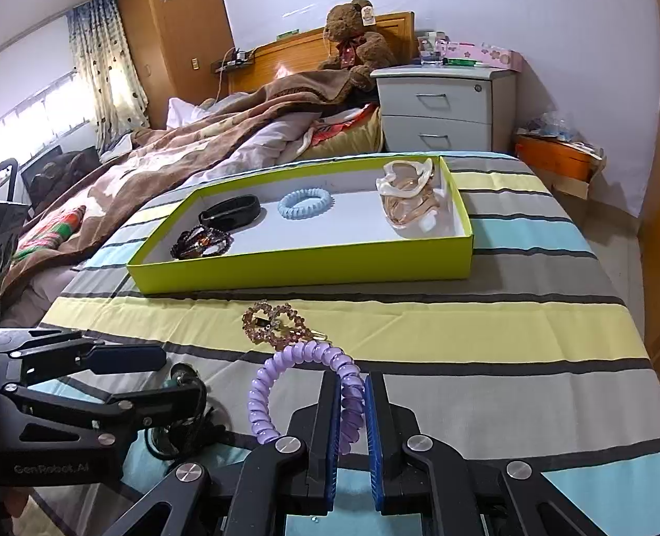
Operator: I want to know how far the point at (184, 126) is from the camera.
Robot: 140.9 cm
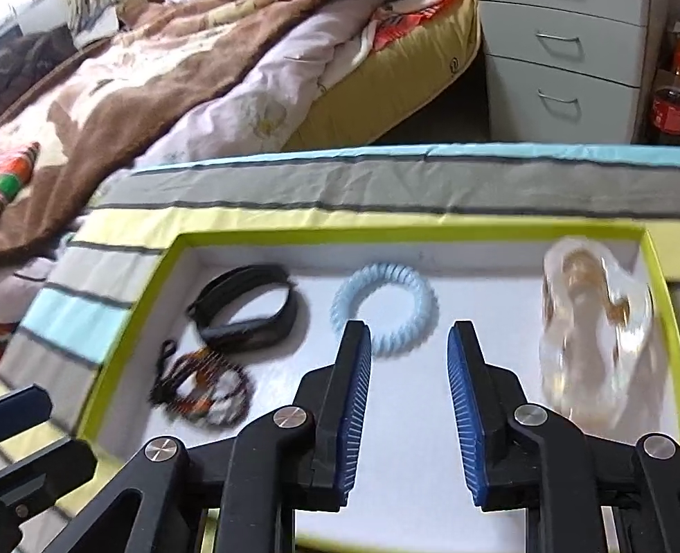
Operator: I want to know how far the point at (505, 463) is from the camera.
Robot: 6.9 cm
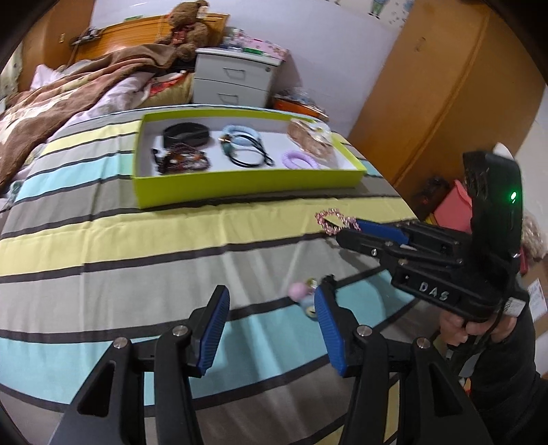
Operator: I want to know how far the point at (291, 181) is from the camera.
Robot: 21.5 cm
